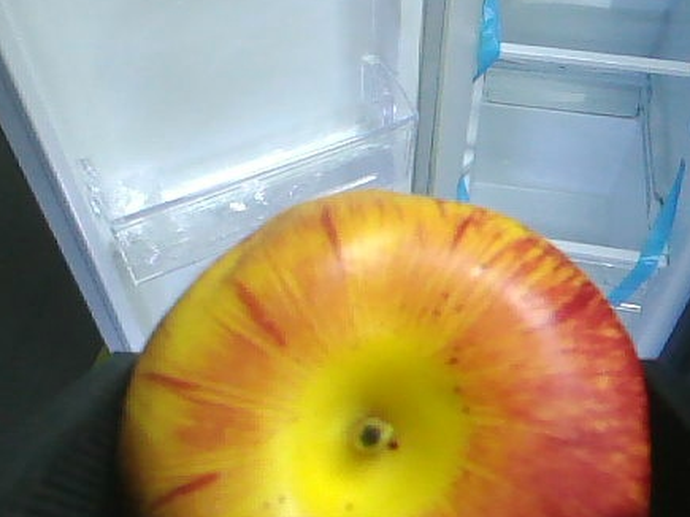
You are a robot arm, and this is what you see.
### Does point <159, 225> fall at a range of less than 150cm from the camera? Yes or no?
Yes.

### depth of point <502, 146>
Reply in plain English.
Relative to the camera, point <502, 146> sits at a depth of 138cm.

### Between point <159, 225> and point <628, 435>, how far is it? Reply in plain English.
The segment joining point <628, 435> and point <159, 225> has a length of 58cm.

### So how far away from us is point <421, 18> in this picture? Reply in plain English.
The distance between the lens and point <421, 18> is 66cm.

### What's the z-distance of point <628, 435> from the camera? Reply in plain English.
Point <628, 435> lies at roughly 9cm from the camera.

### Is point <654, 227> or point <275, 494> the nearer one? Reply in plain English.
The nearer to the camera, of point <654, 227> and point <275, 494>, is point <275, 494>.

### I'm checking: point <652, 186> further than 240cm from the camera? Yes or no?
No.

